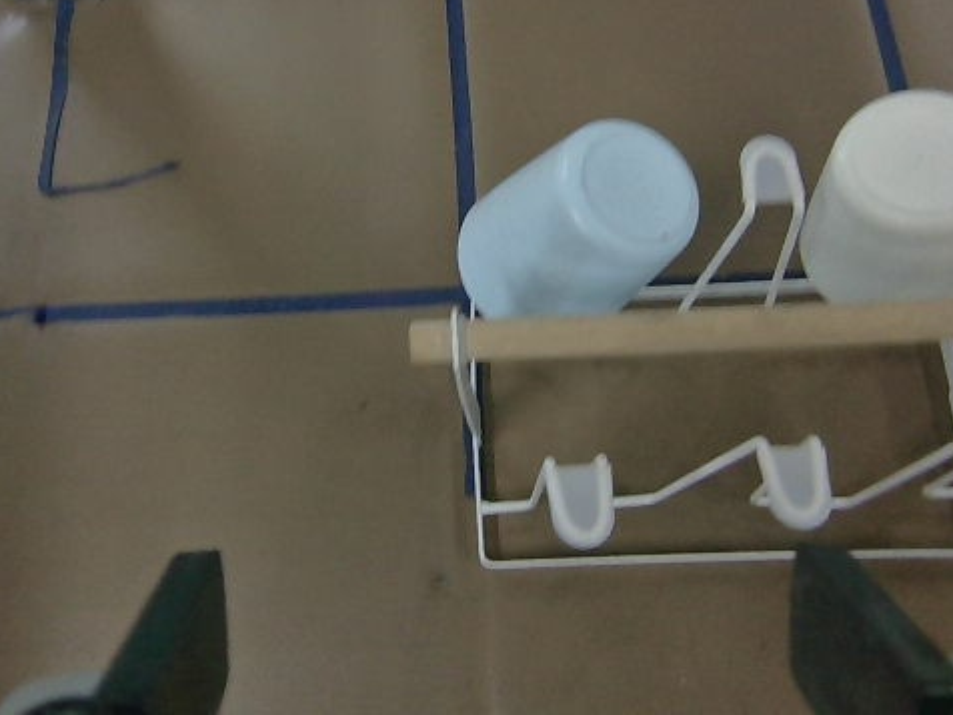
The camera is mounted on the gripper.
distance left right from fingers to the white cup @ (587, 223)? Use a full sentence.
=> I need to move sideways to line up with the white cup @ (587, 223), and the move is 4.1cm right.
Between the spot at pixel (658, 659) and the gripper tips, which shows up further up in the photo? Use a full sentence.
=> The gripper tips are further up in the photo.
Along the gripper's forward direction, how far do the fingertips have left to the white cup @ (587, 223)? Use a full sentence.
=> Along where the gripper points, the separation between its tips and the white cup @ (587, 223) is 17.4cm.
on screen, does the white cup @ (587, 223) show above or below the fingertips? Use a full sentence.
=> In the photo, the white cup @ (587, 223) is above the fingertips.
